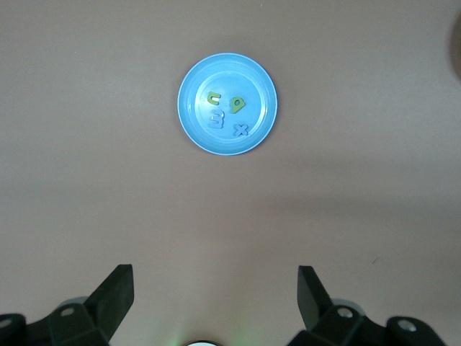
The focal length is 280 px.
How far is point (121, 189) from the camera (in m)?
0.62
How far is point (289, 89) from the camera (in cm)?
57.1
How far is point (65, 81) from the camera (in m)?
0.58
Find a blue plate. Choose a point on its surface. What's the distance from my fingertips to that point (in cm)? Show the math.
Where the fingertips would meet: pixel (215, 281), depth ≈ 16.4 cm
Blue plate: pixel (225, 71), depth ≈ 56.3 cm
Forward = object depth − fingertip depth = 56.3 − 16.4 = 39.9 cm
Right of the fingertips ≈ -0.5 cm
Down from the fingertips ≈ -27.4 cm
Total distance = √(forward² + right² + down²) = √(39.9² + (-0.5)² + (-27.4)²) = 48.4 cm
